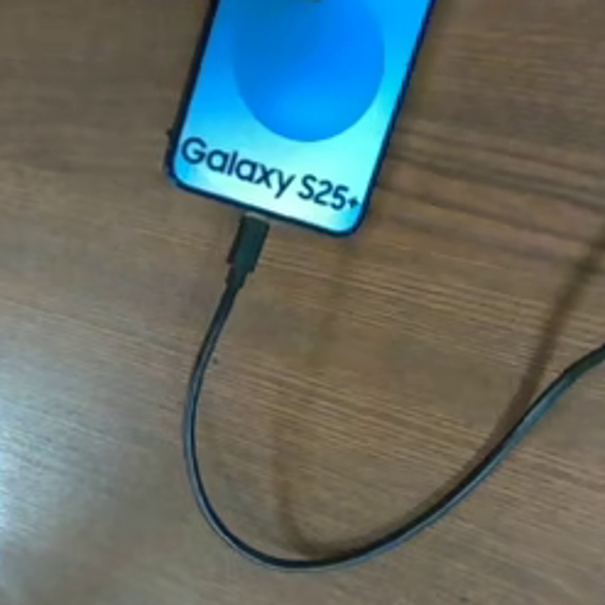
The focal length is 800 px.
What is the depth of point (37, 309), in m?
0.363
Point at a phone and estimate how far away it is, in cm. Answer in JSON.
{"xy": [304, 60], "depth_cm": 28.2}
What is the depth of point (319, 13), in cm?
28.0
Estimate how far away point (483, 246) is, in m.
0.278
